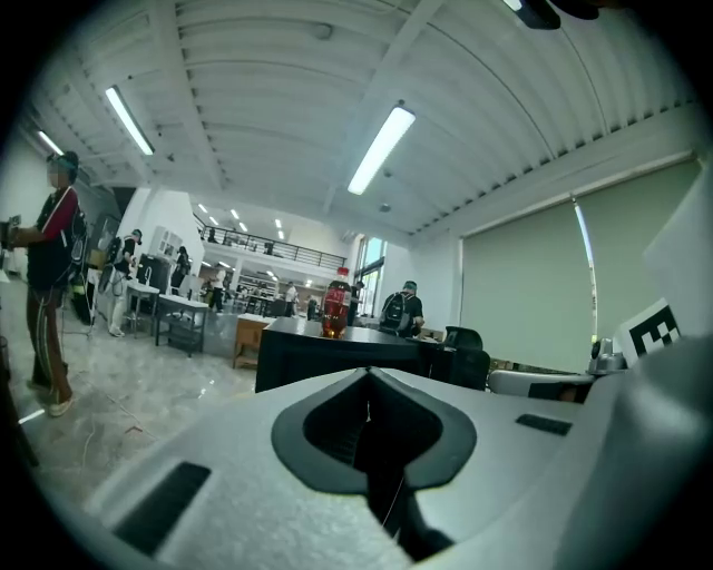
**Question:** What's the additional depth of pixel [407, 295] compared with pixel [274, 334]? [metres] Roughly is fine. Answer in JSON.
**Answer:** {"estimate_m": 1.6}

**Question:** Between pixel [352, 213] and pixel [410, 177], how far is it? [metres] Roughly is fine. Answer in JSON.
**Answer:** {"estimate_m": 1.3}

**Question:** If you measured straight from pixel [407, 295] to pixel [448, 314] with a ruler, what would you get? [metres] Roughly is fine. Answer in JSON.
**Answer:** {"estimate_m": 0.8}

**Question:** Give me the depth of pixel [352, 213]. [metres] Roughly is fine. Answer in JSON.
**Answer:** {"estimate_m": 2.9}

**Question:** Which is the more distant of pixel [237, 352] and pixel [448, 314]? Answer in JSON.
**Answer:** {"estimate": "pixel [448, 314]"}

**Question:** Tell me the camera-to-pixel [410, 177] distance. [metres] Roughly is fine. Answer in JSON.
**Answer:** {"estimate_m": 1.9}

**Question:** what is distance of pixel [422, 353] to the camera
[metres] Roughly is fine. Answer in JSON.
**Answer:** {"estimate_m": 0.4}

